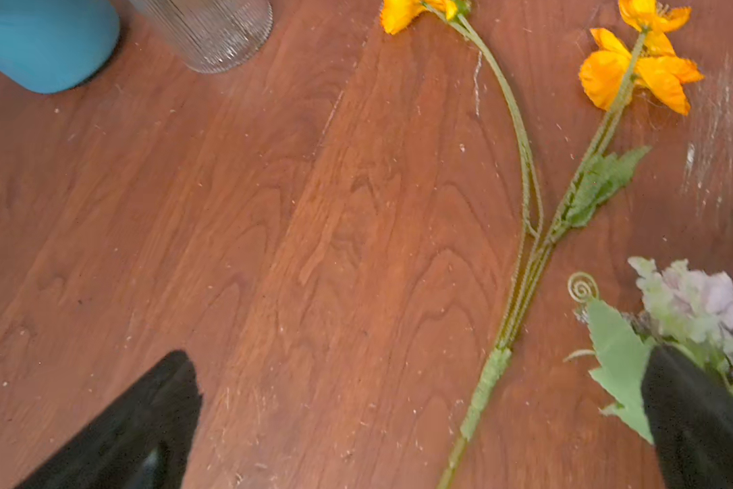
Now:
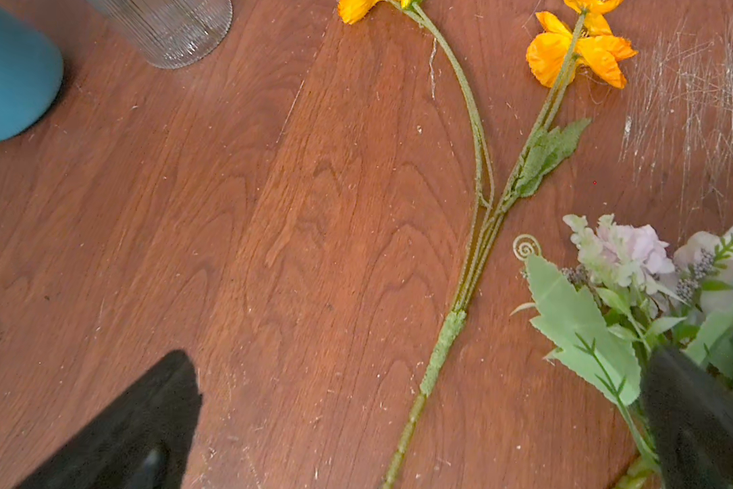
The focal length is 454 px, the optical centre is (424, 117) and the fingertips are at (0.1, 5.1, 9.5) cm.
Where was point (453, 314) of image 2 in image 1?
[498, 352]
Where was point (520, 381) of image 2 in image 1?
[569, 431]
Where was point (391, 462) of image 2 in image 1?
out of view
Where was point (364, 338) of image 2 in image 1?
[399, 369]
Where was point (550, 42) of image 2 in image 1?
[606, 61]
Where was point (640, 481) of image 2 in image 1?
out of view
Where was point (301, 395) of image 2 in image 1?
[332, 425]
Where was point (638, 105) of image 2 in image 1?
[702, 132]
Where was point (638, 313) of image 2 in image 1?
[711, 372]
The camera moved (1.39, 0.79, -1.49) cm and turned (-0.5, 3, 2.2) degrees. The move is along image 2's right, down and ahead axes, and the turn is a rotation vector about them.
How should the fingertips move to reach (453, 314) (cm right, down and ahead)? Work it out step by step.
In image 1: (498, 352)
Lens distortion: small, but non-square pixels can throw off triangulation
Depth ≈ 26.3 cm
Right of the camera ≈ 1.7 cm
Down from the camera ≈ 10.7 cm
Offset = (right, down, depth) - fingertips = (1.7, 10.7, 26.3) - (0.1, 5.1, 9.5) = (1.6, 5.6, 16.8) cm
Between the fingers? no
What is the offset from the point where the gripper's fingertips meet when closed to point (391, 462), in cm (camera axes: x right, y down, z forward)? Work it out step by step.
In image 1: out of view, so can't triangulate
Depth ≈ 24.0 cm
Right of the camera ≈ -1.7 cm
Down from the camera ≈ 17.1 cm
Offset = (right, down, depth) - fingertips = (-1.7, 17.1, 24.0) - (0.1, 5.1, 9.5) = (-1.8, 12.0, 14.5) cm
Between the fingers? no
